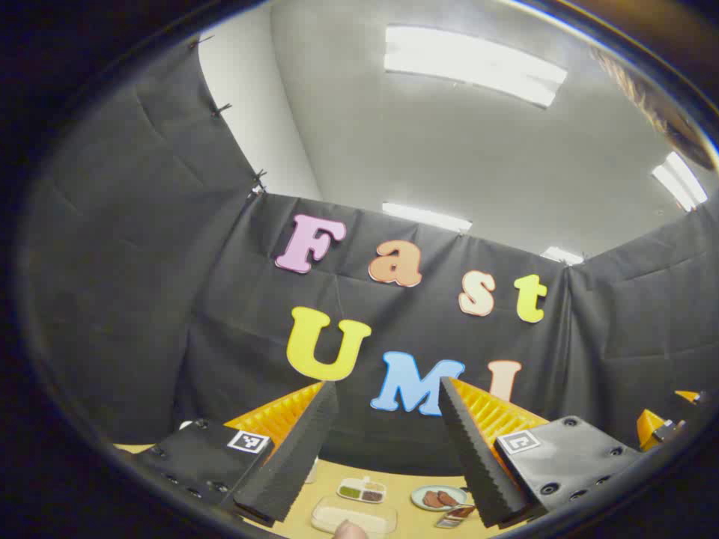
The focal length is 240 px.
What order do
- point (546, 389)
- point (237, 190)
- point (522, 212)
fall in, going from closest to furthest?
point (546, 389) < point (237, 190) < point (522, 212)

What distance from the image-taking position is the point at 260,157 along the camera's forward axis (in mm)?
1875

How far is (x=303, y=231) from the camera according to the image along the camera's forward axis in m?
1.274

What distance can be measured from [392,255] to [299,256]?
469 millimetres

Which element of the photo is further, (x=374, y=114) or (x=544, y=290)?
(x=374, y=114)

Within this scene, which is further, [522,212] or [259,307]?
[522,212]

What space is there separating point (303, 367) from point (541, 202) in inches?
114.25

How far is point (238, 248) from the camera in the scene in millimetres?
1222

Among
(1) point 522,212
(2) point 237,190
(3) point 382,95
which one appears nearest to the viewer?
(2) point 237,190

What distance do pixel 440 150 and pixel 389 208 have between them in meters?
1.156

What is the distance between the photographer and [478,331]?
92.9 centimetres

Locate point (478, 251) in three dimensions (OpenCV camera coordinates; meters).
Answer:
(0.610, -0.106, 1.113)

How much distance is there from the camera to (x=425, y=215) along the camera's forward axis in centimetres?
285.7

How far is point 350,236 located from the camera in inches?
49.18

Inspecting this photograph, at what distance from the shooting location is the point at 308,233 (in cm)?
126.5

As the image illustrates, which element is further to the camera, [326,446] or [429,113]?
[429,113]

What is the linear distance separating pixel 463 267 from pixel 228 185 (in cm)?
137.0

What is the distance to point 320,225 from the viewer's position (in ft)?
4.217

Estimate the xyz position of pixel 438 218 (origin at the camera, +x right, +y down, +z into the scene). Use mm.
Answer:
(976, -727, 2813)

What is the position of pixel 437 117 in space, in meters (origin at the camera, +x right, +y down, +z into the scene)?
(0.651, -1.599, 1.682)

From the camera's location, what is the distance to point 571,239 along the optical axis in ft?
7.420

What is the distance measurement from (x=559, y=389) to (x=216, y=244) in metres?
1.857

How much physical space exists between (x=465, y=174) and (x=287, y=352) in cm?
248.7
